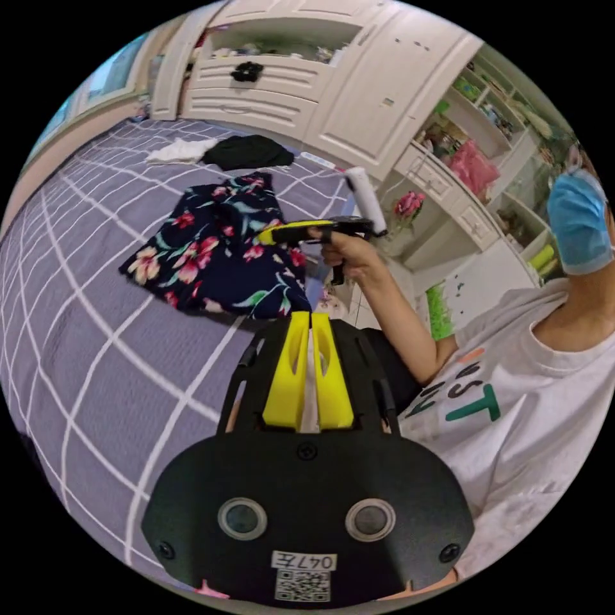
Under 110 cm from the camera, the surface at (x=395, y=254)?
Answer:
no
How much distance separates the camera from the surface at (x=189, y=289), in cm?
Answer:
22.3 cm
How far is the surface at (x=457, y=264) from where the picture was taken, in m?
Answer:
1.062 m
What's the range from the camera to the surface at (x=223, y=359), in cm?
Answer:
23.8 cm
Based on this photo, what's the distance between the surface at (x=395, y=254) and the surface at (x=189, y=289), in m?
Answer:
1.724 m
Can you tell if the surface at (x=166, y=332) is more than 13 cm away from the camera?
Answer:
yes
